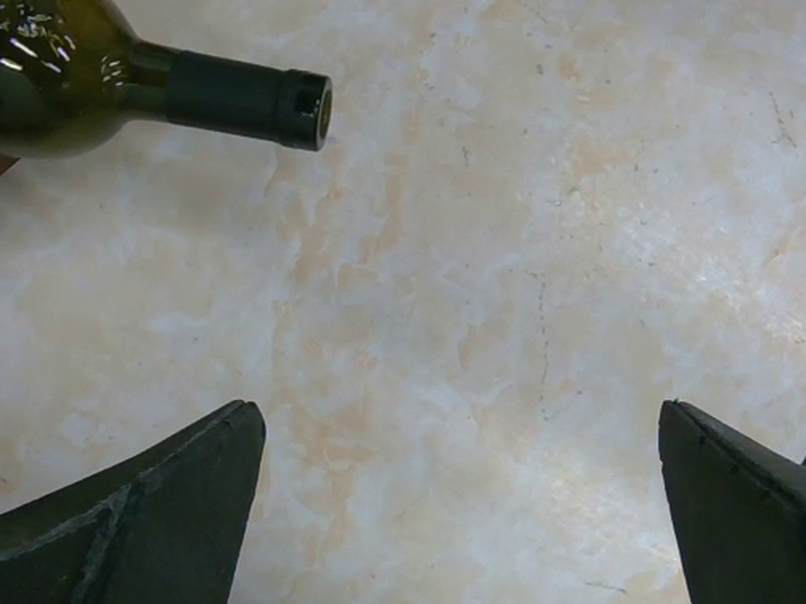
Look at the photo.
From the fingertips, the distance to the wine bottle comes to 210 millimetres.
